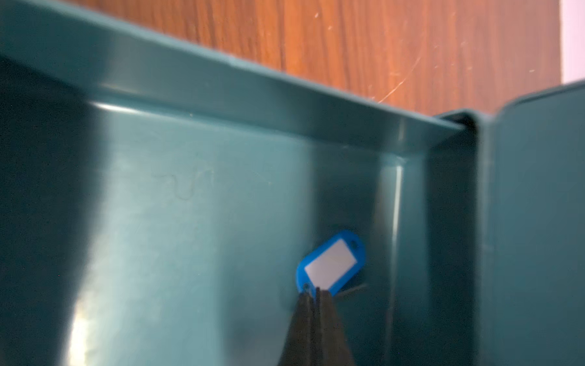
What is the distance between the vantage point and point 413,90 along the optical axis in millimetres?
191

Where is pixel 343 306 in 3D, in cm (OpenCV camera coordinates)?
(3.5, 7.8, 14.7)

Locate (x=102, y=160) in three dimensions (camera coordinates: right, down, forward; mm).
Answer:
(-71, -8, 85)

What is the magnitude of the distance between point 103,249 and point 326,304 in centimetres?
8.8

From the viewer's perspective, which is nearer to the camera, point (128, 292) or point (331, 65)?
point (128, 292)

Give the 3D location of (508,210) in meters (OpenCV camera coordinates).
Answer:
(0.086, 0.010, 0.083)

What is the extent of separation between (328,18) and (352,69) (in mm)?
36

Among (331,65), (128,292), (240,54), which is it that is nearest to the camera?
(128,292)

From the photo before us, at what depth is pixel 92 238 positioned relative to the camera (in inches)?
3.41

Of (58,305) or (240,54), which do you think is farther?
(240,54)

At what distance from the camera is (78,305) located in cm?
8.8

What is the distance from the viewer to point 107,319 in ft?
0.303

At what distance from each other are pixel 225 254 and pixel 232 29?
0.113m

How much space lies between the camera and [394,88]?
0.589 ft

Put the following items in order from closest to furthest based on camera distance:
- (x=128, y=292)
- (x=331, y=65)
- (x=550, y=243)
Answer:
(x=550, y=243) < (x=128, y=292) < (x=331, y=65)

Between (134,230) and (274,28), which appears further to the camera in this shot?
(274,28)

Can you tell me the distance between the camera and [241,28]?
0.405 feet

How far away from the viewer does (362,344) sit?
0.155 meters

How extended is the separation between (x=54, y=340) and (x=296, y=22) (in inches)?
7.27

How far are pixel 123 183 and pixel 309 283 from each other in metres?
0.101

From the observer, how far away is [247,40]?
12.4cm

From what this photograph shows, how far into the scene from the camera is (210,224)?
0.341 feet

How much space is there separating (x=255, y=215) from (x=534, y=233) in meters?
0.115
